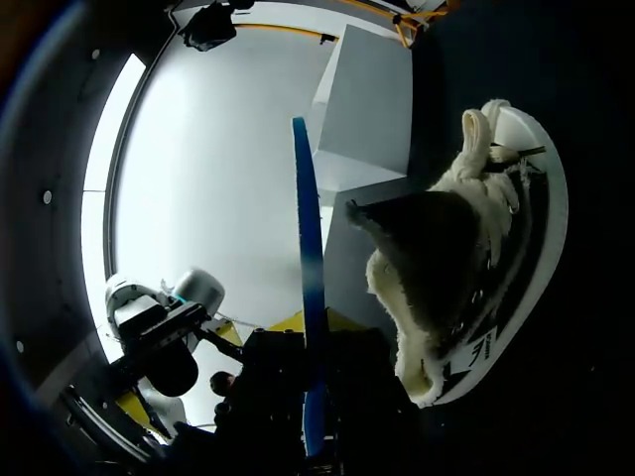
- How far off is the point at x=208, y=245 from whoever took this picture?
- About 1.49 meters.
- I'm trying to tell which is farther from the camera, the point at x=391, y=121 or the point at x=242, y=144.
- Farther: the point at x=242, y=144
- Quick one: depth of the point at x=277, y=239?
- Somewhere near 1.57 meters.
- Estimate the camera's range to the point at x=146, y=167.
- Estimated at 1.30 meters.
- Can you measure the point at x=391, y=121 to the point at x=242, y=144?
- approx 1.41 meters
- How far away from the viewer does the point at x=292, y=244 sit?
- Approximately 1.60 meters.
